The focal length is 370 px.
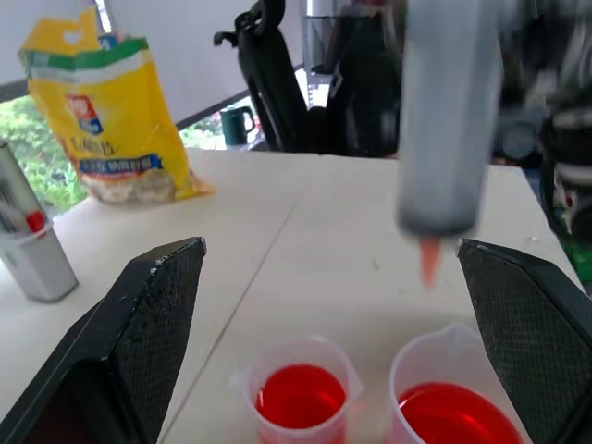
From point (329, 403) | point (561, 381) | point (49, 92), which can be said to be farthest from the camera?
point (49, 92)

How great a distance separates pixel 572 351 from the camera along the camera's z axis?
0.061m

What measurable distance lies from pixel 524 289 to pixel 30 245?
0.468 meters

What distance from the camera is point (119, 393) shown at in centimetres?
5.9

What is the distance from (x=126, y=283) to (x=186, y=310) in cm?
1.8

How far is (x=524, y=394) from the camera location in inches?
2.81

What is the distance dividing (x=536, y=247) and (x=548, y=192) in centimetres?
21.7

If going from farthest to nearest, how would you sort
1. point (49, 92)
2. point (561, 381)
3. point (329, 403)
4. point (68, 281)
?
point (49, 92) > point (68, 281) > point (329, 403) > point (561, 381)

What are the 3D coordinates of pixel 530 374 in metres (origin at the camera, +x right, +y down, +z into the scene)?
(0.047, 0.030, 0.070)

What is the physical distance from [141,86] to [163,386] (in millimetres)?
548

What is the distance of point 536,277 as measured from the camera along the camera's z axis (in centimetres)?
7.1

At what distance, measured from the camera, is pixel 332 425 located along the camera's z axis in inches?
8.64

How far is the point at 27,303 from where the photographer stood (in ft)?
1.434

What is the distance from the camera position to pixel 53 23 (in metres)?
0.514

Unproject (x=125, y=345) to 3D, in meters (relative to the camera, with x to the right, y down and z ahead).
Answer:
(-0.028, 0.020, 0.061)

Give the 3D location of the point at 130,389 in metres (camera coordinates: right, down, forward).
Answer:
(-0.027, 0.028, 0.062)

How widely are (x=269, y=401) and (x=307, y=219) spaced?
0.330 m

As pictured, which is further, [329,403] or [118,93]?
[118,93]

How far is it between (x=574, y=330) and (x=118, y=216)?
2.066 ft

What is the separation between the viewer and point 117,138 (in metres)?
0.540

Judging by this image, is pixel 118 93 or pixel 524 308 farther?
pixel 118 93

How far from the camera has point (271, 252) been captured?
0.498 m

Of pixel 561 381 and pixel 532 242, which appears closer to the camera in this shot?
pixel 561 381
